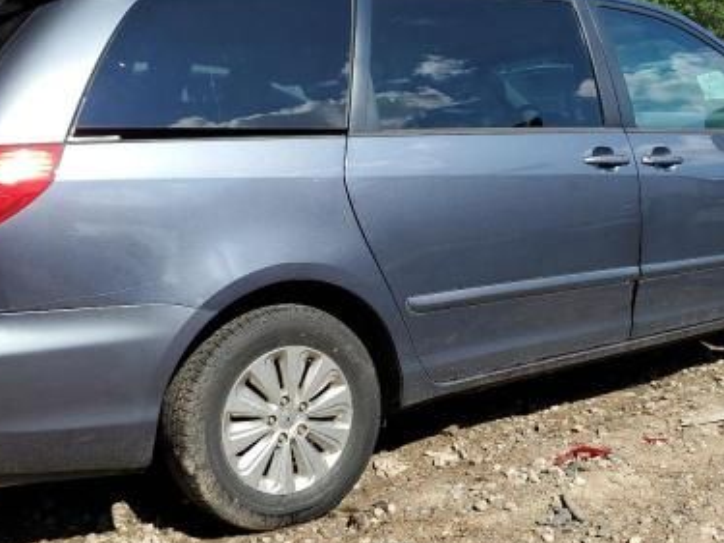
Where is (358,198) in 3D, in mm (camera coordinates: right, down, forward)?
(-13, -248, 3525)

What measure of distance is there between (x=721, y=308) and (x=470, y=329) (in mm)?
1518

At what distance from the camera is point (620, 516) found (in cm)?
359

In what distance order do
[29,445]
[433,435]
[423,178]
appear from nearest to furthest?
[29,445]
[423,178]
[433,435]

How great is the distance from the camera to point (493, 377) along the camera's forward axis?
4.01m

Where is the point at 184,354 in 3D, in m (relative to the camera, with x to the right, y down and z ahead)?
(-0.55, 0.26, 3.27)

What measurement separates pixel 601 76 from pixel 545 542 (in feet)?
6.40

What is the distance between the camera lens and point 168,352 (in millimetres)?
3195

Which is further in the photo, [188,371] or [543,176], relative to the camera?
[543,176]

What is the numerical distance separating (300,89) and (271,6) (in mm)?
310

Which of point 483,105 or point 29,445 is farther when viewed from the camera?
point 483,105

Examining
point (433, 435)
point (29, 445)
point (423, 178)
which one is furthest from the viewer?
point (433, 435)

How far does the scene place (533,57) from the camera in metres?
4.16

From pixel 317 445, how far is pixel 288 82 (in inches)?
48.7

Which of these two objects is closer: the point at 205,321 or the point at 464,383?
the point at 205,321

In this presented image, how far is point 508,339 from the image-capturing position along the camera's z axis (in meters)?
3.99

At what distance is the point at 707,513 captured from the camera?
3590 mm

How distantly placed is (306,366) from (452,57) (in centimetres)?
131

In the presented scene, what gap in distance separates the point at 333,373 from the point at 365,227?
1.68 feet

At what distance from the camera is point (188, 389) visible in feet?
10.7

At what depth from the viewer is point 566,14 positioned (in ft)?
14.1

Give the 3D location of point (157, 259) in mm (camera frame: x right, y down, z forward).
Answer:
(-614, -35, 3139)

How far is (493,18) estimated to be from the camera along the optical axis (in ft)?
13.4
